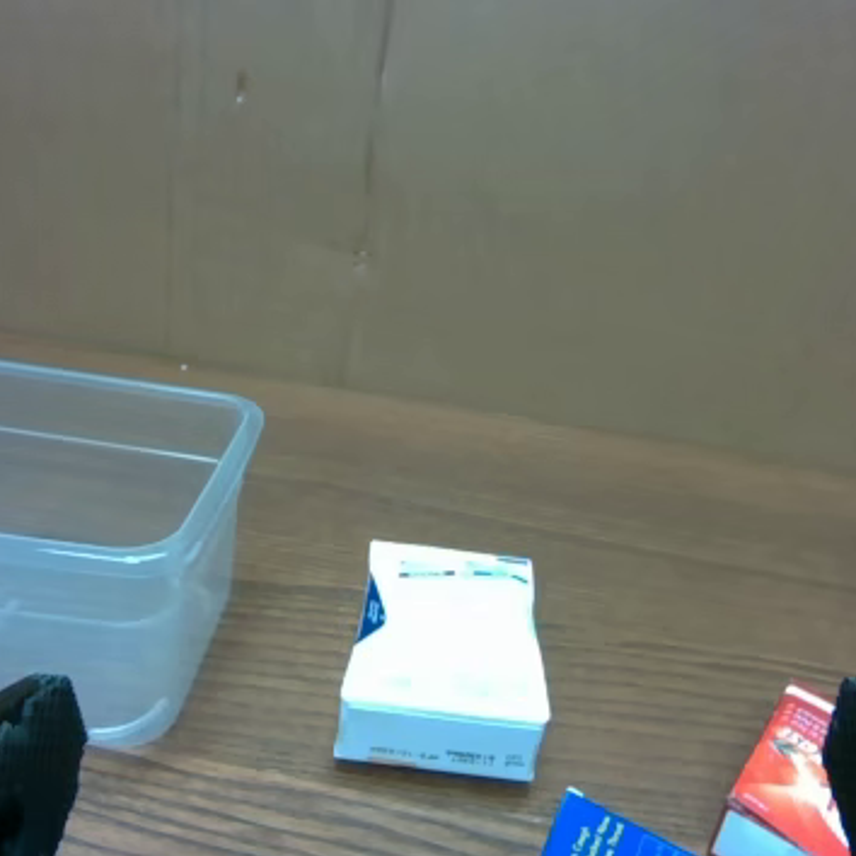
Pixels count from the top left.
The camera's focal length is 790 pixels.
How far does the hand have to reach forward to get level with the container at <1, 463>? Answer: 0.267 meters
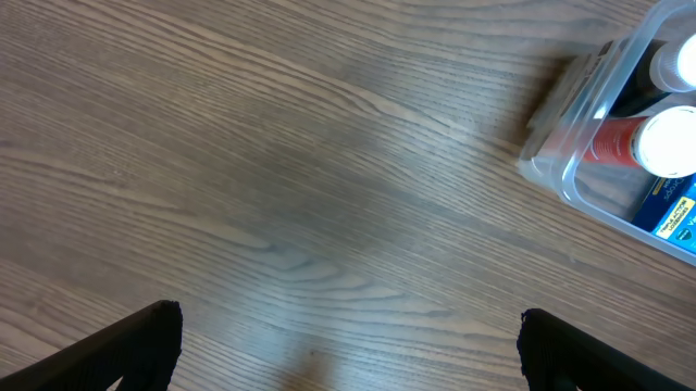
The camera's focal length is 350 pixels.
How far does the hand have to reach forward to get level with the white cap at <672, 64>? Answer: 0.132 meters
